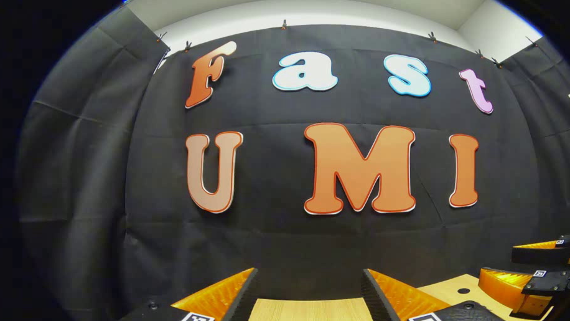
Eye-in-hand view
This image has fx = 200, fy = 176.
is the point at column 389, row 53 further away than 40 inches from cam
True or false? False.
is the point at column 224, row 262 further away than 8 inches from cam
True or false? True.
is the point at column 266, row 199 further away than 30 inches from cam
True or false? False.
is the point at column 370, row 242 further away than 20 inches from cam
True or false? False.
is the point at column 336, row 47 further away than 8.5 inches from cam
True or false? True.
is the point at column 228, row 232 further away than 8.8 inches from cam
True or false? True.
